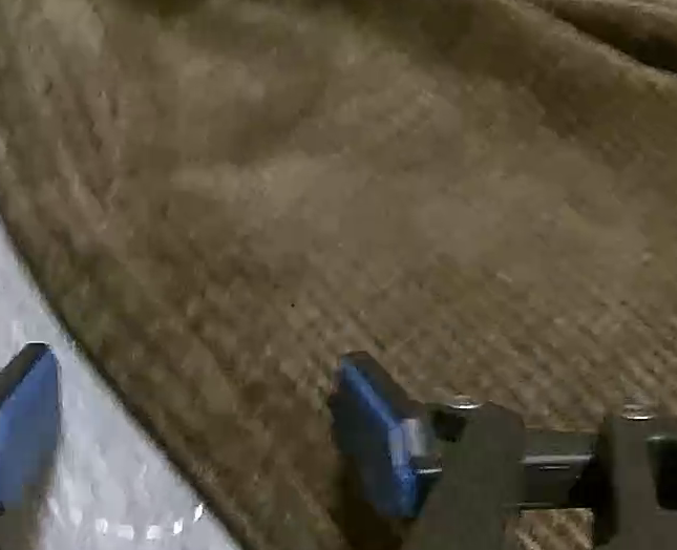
Query: Compared with pixel (444, 219), is pixel (603, 468) farther from the camera?
Result: no
Query: Now determine: pixel (83, 164) or pixel (415, 9), which is farther from the camera?
Result: Pixel (415, 9) is farther.
Query: What's the distance from my viewpoint to pixel (127, 466)?
Result: Around 6.7 in.
Query: Distance of pixel (430, 240) from the lens?
Result: I'd estimate 8.3 in.
Query: Can you estimate how far pixel (127, 466) is from pixel (83, 164)?
Result: Around 3.4 in.
Query: i need the depth for pixel (647, 232)
Result: Pixel (647, 232) sits about 8.7 in away.
